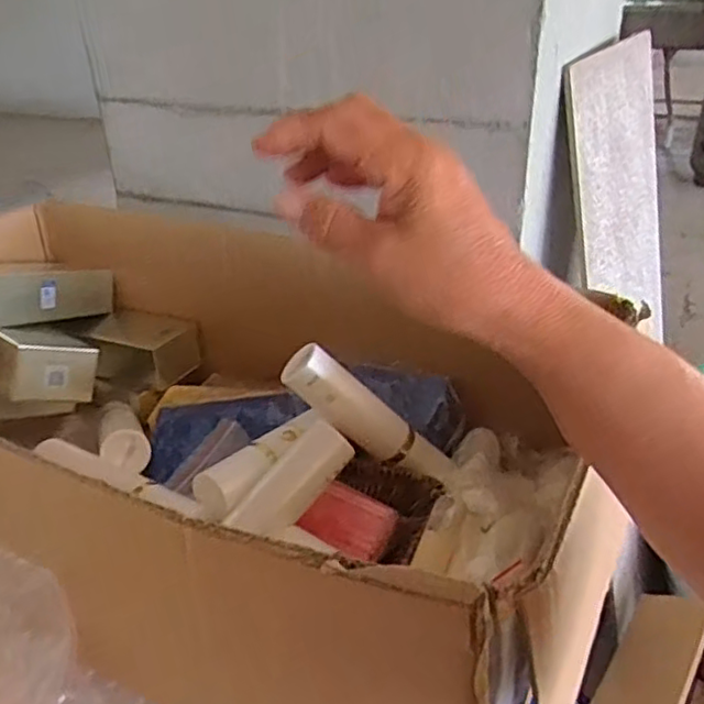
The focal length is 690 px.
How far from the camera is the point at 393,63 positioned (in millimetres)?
780

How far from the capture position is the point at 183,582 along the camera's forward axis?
36.6cm

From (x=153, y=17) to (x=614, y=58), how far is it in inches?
25.28

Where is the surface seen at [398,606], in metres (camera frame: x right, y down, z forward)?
(0.021, 0.115, 0.311)

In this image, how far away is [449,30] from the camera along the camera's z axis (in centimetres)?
73.4

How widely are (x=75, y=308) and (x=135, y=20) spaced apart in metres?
0.38

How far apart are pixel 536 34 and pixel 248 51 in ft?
1.10

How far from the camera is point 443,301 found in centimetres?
28.5

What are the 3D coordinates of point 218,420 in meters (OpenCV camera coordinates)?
(-0.123, 0.063, 0.636)

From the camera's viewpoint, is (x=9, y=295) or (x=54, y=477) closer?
(x=54, y=477)

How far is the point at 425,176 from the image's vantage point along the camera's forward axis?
27.7 centimetres

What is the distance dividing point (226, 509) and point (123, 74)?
0.66 m

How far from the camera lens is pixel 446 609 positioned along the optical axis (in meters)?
0.30

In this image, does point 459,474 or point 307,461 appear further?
point 459,474

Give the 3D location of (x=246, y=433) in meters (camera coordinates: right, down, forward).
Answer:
(-0.096, 0.075, 0.632)

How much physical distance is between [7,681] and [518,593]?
12.98 inches

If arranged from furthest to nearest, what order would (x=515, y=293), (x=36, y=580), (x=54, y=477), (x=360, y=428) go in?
(x=360, y=428)
(x=36, y=580)
(x=54, y=477)
(x=515, y=293)

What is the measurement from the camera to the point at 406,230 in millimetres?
279

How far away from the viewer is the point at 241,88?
842 millimetres

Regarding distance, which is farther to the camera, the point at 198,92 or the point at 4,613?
the point at 198,92

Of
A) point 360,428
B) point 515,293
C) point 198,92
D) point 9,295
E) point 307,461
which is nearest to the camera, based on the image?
point 515,293

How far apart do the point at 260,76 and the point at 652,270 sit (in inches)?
31.79

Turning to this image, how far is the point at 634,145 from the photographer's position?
1.10 metres
